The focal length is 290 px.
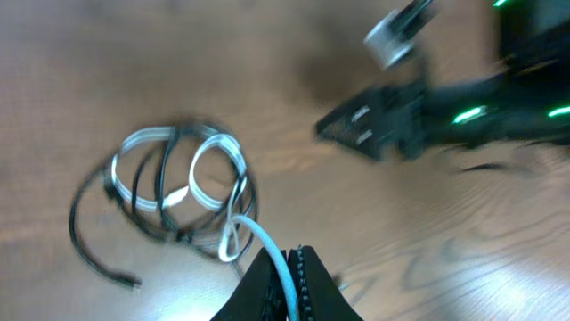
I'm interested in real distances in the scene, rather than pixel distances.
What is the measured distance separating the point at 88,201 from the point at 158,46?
0.659ft

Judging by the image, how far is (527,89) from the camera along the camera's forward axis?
0.684ft

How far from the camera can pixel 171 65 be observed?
362 mm

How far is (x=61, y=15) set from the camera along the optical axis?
32.8cm

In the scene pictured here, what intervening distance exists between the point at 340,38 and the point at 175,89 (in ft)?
0.89

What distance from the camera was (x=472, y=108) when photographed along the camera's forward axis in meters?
0.23

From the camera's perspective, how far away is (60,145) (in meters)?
0.31

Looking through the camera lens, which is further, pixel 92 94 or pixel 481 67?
pixel 481 67

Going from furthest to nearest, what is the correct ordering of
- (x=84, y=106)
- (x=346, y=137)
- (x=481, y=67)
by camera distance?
(x=481, y=67)
(x=84, y=106)
(x=346, y=137)

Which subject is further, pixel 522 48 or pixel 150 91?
pixel 150 91

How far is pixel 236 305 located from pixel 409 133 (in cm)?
21.8

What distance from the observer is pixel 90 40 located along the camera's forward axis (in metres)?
0.33

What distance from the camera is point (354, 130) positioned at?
0.26 meters

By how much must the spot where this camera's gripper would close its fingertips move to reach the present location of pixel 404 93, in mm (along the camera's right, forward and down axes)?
(97, 140, -89)

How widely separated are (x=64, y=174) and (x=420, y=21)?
380 millimetres

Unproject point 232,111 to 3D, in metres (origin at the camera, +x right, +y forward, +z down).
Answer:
(-0.071, 0.381, -0.066)

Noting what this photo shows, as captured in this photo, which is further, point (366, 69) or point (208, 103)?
point (366, 69)

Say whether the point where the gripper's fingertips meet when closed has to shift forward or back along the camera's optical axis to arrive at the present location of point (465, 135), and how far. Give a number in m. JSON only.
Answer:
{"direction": "forward", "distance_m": 0.139}

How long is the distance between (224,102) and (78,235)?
0.22 meters

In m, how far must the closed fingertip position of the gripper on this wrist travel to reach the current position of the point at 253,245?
0.28

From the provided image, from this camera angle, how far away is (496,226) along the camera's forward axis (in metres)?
0.52

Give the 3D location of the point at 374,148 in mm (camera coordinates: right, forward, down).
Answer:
(75, 247, -11)

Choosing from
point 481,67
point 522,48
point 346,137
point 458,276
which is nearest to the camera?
point 522,48

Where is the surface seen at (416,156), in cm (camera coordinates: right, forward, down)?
(11.4, 25.4, -0.4)

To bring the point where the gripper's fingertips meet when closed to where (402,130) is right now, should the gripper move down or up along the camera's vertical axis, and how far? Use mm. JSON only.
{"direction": "up", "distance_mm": 59}

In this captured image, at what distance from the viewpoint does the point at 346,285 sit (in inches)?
15.62

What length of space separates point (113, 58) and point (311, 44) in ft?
0.88
